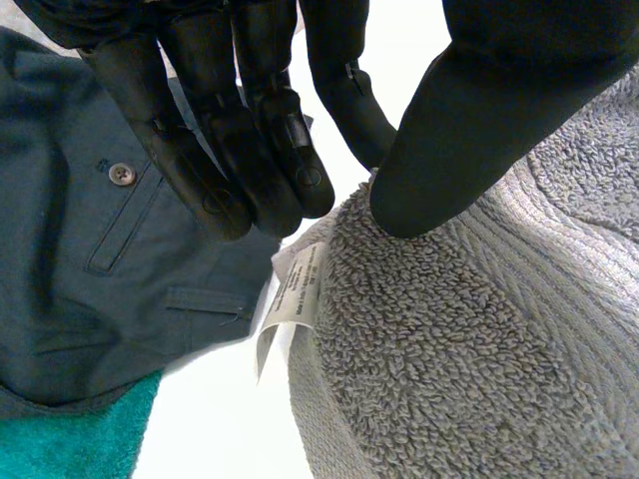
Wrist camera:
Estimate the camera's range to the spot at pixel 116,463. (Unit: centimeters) I'd estimate 22.0 centimeters.
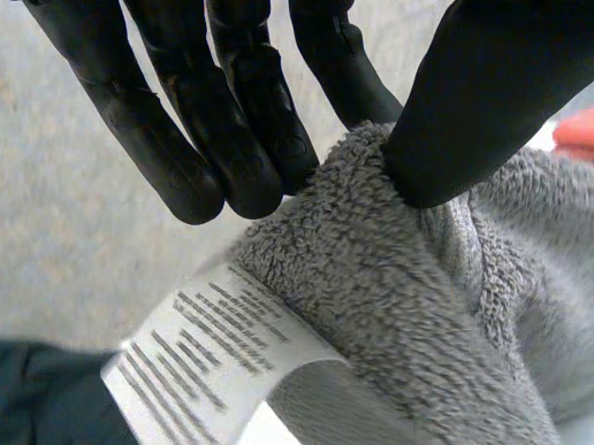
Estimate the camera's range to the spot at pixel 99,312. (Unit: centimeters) I'd estimate 70.4 centimeters.
